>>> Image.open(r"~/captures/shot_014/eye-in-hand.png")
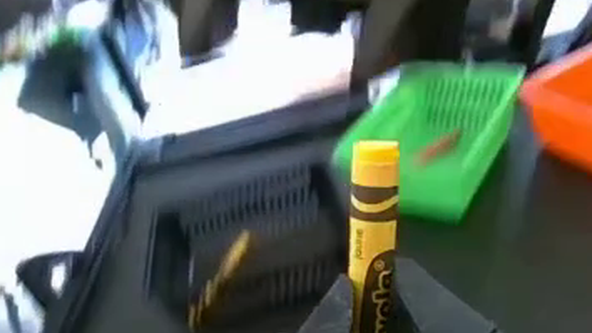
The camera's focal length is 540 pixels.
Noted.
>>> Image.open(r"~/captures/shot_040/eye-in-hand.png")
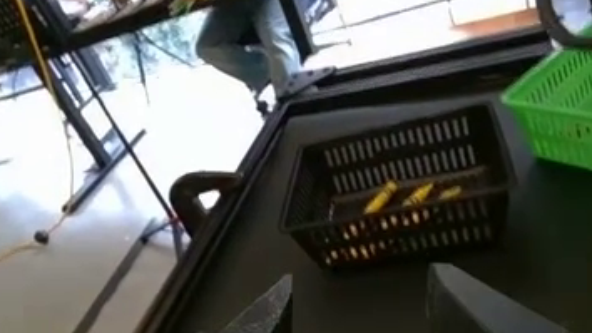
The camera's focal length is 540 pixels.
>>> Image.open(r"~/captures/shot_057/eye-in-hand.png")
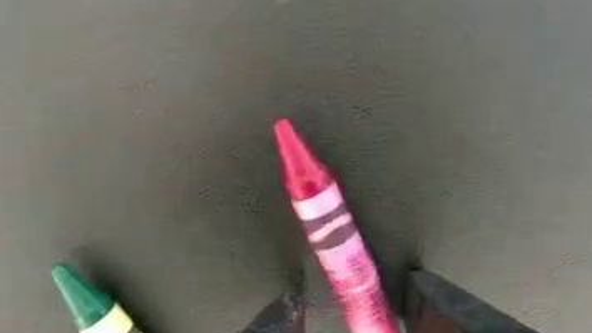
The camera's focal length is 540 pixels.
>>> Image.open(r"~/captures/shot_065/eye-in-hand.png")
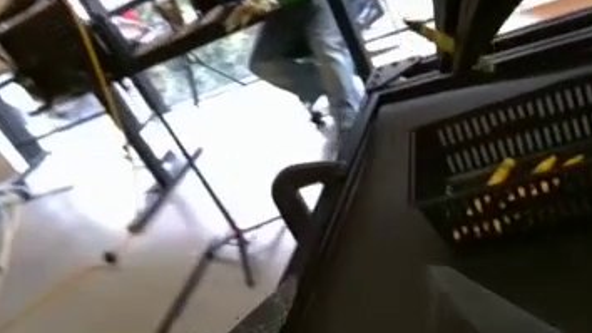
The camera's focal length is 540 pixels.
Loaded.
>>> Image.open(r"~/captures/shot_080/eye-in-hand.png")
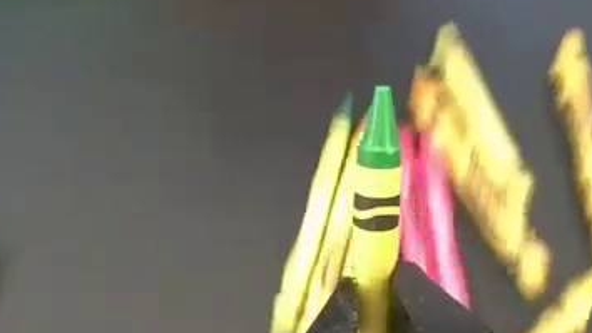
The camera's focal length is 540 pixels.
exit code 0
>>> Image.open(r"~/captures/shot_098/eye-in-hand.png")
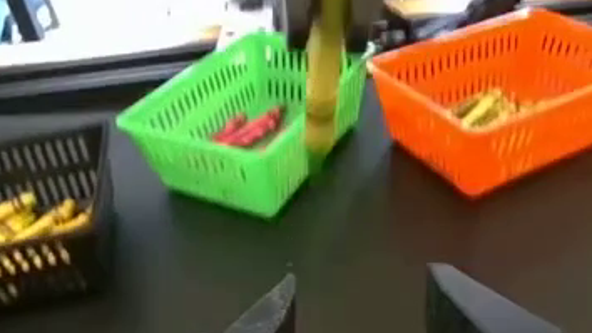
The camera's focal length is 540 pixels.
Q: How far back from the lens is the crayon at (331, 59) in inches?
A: 5.1
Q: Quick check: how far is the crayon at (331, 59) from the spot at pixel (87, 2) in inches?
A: 109.1
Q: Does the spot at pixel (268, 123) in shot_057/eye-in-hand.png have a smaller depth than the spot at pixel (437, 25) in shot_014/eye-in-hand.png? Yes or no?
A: yes
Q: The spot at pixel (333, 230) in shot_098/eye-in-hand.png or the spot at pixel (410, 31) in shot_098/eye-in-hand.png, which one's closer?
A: spot at pixel (333, 230) in shot_098/eye-in-hand.png
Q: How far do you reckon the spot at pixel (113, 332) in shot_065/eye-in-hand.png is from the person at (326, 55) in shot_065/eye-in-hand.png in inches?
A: 57.4
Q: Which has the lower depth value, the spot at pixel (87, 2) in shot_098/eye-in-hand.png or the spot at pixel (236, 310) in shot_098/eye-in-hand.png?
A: spot at pixel (236, 310) in shot_098/eye-in-hand.png
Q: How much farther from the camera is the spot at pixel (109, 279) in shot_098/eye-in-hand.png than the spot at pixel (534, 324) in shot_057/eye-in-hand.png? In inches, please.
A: 7.8
